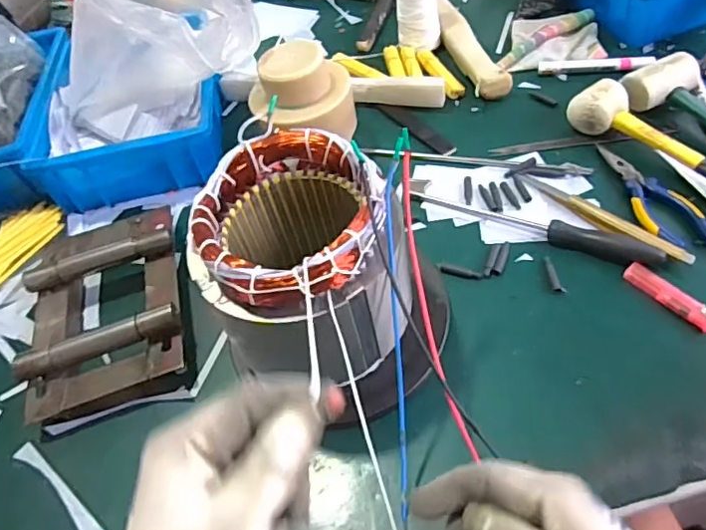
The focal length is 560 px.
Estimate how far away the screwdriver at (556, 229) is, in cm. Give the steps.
Edge pixels: (415, 193), (664, 263)
Real size parallel to the image plane ≈ 25.4 cm
Apparent size = √((664 − 415)² + (263 − 193)²) = 259 px
Distance from the camera = focal length × real size ÷ apparent size = 560 × 25.4 ÷ 259 = 54.9 cm
